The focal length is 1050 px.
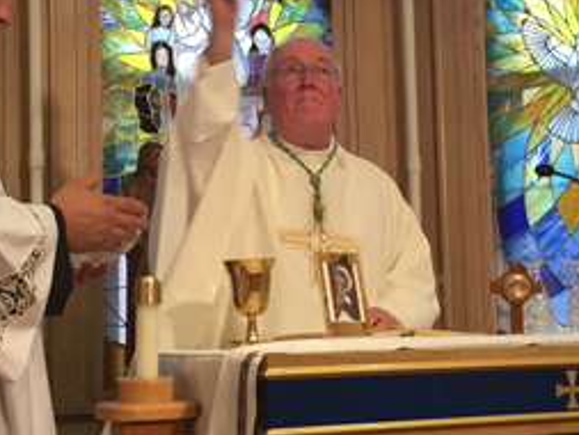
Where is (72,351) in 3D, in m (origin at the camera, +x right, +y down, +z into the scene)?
(-0.83, 0.52, 4.05)

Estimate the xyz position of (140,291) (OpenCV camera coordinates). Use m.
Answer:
(-0.36, 0.18, 2.56)

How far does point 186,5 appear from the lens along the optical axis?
4.62 meters

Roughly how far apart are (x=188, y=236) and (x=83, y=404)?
107 cm

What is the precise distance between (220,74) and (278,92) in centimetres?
53

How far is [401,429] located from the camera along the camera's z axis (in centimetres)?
223

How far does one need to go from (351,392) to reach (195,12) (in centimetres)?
275

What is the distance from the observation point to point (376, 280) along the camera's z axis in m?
3.73

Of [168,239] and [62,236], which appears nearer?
[62,236]

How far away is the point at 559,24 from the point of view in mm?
4644

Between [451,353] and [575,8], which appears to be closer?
[451,353]

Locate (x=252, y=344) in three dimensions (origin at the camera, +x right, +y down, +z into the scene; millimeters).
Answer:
(-88, 307, 2531)

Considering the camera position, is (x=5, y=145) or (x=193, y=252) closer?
(x=193, y=252)

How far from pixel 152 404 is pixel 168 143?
4.22ft

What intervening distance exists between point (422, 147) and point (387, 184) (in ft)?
2.76

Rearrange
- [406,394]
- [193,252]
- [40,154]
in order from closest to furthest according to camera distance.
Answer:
[406,394] → [193,252] → [40,154]

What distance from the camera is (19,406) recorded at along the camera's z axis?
2421mm

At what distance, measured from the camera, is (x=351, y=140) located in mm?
4658

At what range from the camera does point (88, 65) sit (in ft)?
14.0

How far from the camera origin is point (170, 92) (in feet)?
14.4

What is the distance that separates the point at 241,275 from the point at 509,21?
259cm

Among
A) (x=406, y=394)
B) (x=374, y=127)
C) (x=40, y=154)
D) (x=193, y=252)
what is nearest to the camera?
(x=406, y=394)

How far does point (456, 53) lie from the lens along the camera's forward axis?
4.73 meters
